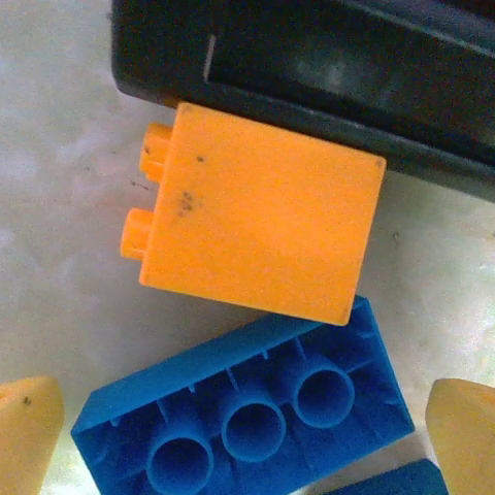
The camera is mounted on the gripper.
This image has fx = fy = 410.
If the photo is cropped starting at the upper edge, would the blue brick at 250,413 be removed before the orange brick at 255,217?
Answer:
no
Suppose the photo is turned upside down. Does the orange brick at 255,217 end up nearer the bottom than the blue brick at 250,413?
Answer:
yes
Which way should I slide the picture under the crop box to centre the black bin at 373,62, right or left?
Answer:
left
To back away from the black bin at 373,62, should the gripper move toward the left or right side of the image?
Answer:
left
